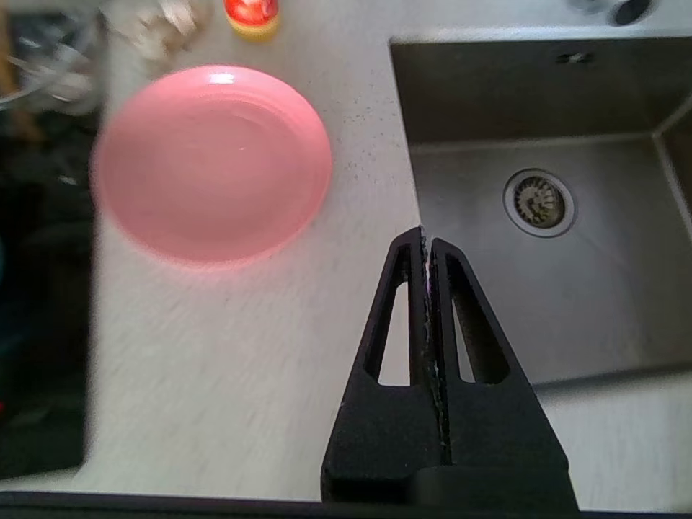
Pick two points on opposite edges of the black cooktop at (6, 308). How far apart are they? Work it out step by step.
Real size ≈ 28.2 cm
Opposite edges: (6, 138), (6, 477)
Apparent size = 477 − 138 = 339 px
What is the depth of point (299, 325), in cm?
39.2
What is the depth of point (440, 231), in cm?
69.3
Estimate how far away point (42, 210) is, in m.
0.395
